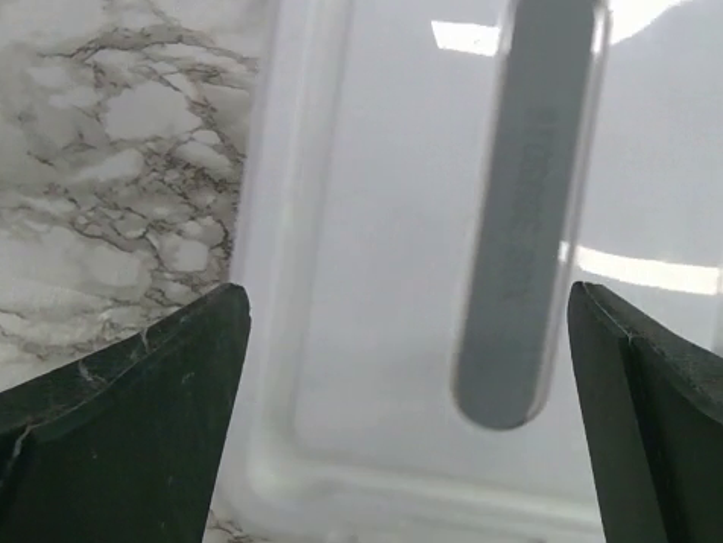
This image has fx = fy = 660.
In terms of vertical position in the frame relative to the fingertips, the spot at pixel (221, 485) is further down.
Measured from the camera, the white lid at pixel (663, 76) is 23.8 centimeters away.
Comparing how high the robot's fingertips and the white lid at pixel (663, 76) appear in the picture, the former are lower.
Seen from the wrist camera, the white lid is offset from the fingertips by 8.8 centimeters right.
